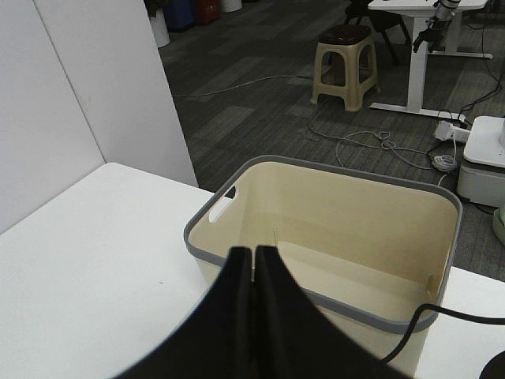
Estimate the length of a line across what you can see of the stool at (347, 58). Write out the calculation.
Physical span ≈ 56.8 cm
Opposite edges: (344, 106), (350, 24)
Span in pixels = √((350 − 344)² + (106 − 24)²) = 82 px
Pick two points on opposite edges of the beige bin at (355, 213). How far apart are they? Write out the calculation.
Physical span ≈ 36.5 cm
Opposite edges: (220, 190), (446, 287)
Span in pixels = √((446 − 220)² + (287 − 190)²) = 246 px
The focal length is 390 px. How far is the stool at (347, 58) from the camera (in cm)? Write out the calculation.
Distance from the camera = focal length × physical span / span in pixels = 390 × 56.8 / 82 = 270.1 cm
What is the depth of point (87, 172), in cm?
119.8
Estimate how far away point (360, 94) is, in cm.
274.3
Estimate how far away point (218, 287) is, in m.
0.091
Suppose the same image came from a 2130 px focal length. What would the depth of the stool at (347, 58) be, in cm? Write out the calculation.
Distance from the camera = focal length × physical span / span in pixels = 2130 × 56.8 / 82 = 1475.4 cm
